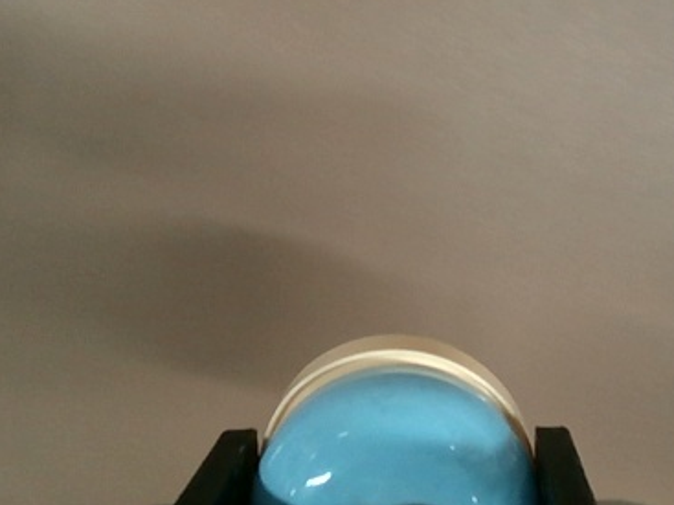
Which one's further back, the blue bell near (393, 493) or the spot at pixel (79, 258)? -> spot at pixel (79, 258)
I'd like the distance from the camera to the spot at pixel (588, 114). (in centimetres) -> 26.9
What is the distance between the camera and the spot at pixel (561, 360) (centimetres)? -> 29.3
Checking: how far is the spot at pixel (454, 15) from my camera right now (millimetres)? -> 265
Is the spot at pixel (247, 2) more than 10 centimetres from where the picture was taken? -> yep
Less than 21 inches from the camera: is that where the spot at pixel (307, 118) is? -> yep
